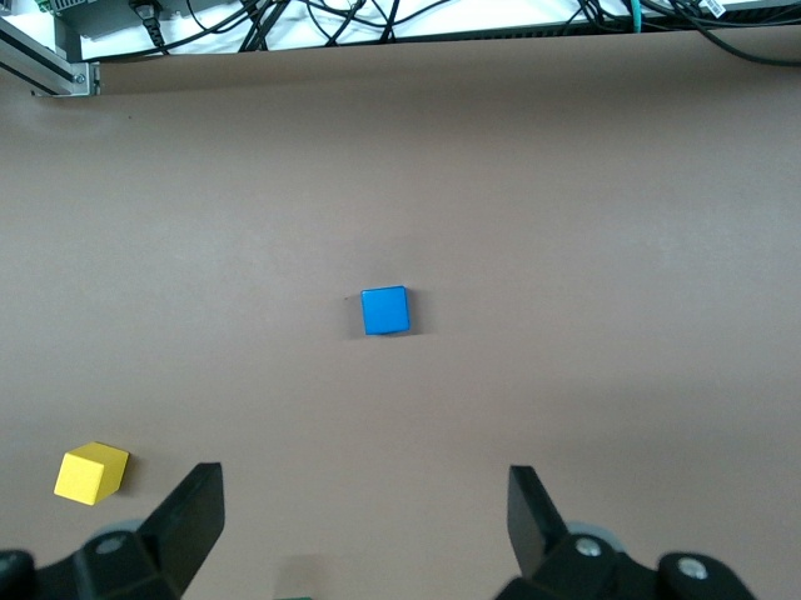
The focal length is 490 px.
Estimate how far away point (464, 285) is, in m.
0.58
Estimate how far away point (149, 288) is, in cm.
59.9
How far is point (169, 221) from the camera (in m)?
0.60
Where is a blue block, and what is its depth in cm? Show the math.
Position in the image: (383, 310)
Opposite edges: (361, 313), (410, 308)
Size in pixels = sqrt((410 - 361)**2 + (313 - 308)**2) = 49 px
Physical size ~ 5.4 cm
Distance from the camera = focal length * physical size / size in pixels = 490 * 5.4 / 49 = 54.0 cm
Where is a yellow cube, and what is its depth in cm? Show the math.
Position in the image: (89, 471)
Opposite edges: (62, 464), (120, 482)
Size in pixels = sqrt((120 - 62)**2 + (482 - 464)**2) = 61 px
Physical size ~ 6.7 cm
Distance from the camera = focal length * physical size / size in pixels = 490 * 6.7 / 61 = 53.8 cm
